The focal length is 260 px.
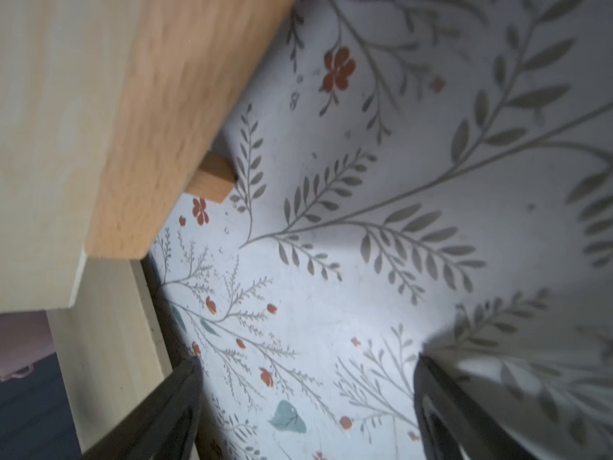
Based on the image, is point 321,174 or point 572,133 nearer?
point 572,133

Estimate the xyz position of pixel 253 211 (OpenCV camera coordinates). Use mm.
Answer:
(-26, -9, 127)

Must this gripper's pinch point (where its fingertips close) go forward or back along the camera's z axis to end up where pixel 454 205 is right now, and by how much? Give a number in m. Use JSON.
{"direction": "back", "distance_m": 0.021}

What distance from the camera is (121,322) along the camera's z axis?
8.15 inches

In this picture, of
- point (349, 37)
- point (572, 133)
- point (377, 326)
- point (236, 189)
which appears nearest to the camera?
point (572, 133)

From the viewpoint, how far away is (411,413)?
101 millimetres

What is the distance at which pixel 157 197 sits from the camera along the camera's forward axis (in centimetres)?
7.9

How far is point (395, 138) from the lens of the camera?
3.16 inches

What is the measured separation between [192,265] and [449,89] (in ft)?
0.544

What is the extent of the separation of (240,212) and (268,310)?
0.051 metres

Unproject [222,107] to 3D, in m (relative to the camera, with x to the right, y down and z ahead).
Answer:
(-0.020, -0.027, 0.061)

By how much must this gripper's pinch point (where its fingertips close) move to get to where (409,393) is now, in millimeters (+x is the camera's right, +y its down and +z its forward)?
(38, 10, 4)

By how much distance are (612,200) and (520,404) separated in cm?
5.9

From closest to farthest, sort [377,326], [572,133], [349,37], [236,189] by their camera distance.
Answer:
[572,133]
[349,37]
[377,326]
[236,189]

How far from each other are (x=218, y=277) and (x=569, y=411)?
0.156 meters

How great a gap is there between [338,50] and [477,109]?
46 mm

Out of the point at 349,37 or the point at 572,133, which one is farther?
the point at 349,37

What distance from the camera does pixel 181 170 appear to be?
72mm

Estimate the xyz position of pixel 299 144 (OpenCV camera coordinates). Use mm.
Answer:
(-3, -32, 102)

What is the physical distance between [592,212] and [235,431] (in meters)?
0.232

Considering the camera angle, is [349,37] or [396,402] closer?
[349,37]

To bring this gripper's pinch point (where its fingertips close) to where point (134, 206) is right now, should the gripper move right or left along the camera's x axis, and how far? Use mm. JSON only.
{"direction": "left", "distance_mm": 55}

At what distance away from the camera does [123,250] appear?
0.097m

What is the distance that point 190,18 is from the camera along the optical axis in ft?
0.156

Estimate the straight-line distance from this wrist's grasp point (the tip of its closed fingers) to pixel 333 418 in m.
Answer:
0.051

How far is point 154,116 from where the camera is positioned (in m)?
0.059

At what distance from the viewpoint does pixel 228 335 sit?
0.169m
